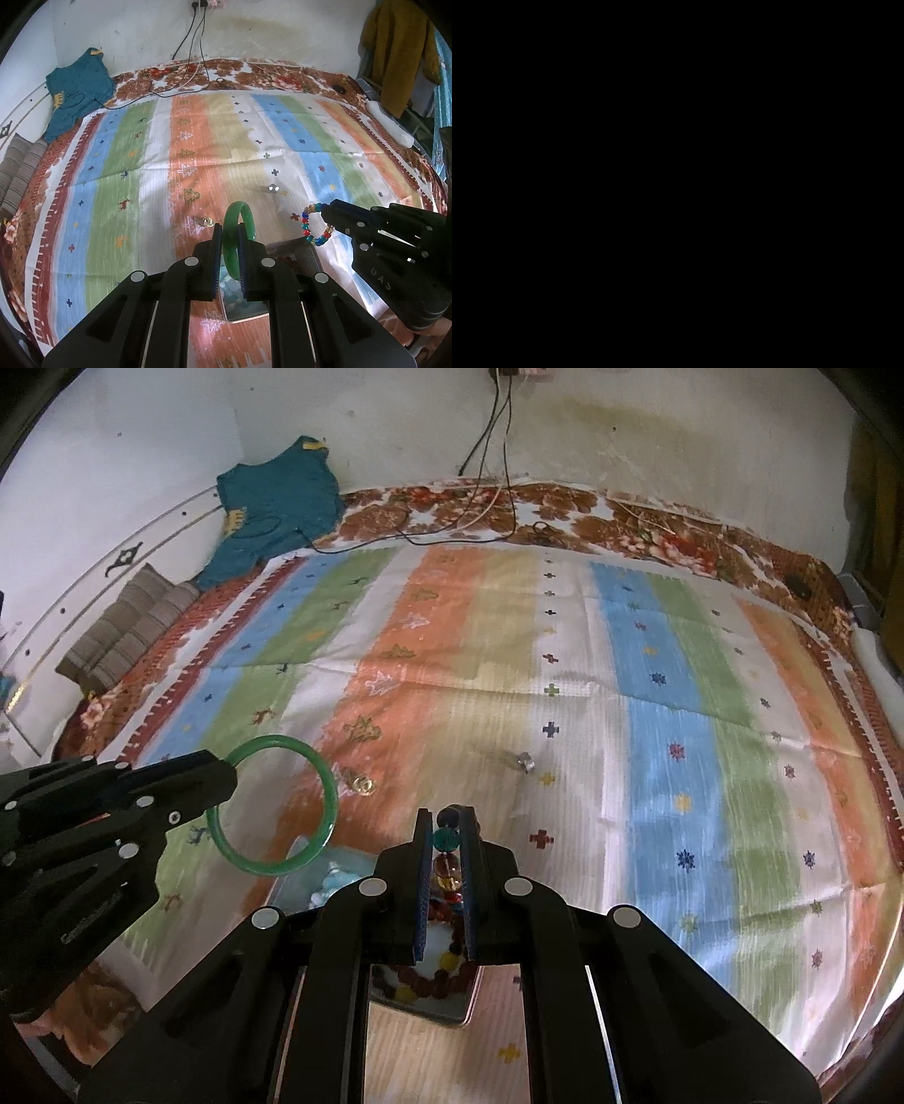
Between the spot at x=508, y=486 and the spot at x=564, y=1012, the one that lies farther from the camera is the spot at x=508, y=486.
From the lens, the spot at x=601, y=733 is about thirty-two centimetres away.
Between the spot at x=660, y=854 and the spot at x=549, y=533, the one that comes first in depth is the spot at x=660, y=854.
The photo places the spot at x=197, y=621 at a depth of fifty-six centimetres.
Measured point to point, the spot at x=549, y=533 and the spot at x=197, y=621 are seventy-eight centimetres apart.
